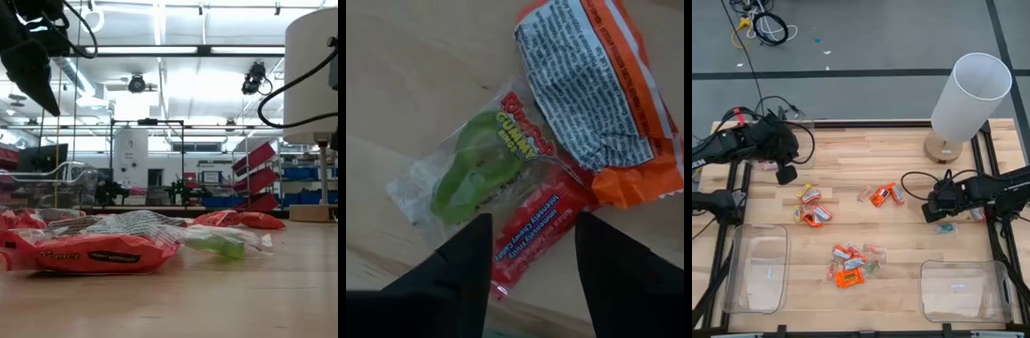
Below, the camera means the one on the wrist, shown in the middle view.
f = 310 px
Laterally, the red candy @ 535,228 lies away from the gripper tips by 4 millimeters to the right.
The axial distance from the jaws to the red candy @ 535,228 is 5 millimeters.
